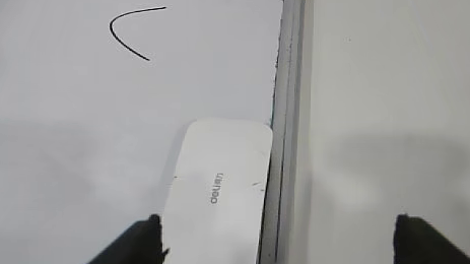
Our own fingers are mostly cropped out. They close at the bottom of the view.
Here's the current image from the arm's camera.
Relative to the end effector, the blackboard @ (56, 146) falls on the left.
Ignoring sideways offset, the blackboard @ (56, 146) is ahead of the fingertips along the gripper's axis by 10 in.
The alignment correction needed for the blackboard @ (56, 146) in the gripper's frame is 6 in to the left and 3 in down.
